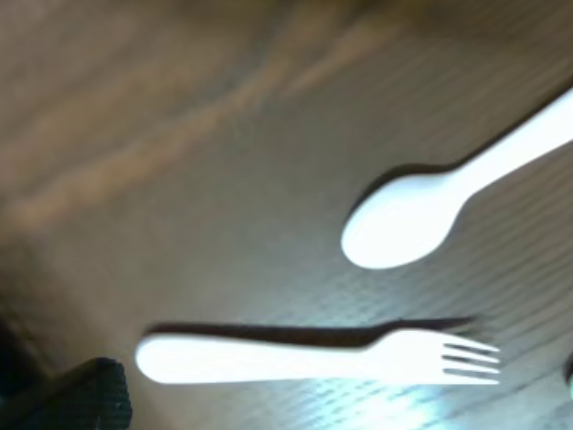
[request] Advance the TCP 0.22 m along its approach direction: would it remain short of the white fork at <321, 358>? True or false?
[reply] false
